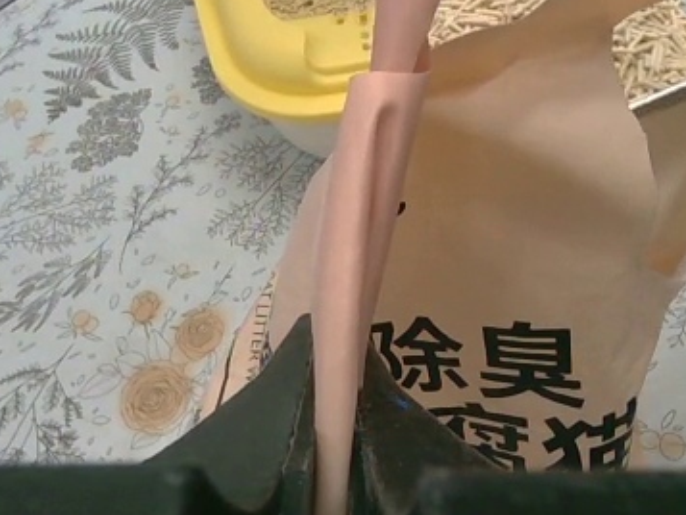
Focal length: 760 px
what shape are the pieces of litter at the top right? they're short, thin little cylinders, like tiny sticks.
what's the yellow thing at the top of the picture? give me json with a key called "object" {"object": "plastic container with a yellow rim"}
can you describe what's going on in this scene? a bag with big black chinese characters sits on a floral-patterned surface, with a yellow-rimmed container behind it. pale pellets can be seen at the top right, and a dark gripper at the bottom of the view is up against a pinkish strip of material.
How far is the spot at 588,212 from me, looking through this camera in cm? ~14.1 cm
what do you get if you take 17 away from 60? it's 43
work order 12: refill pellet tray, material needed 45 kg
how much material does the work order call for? the work order calls for 45 kg of material.
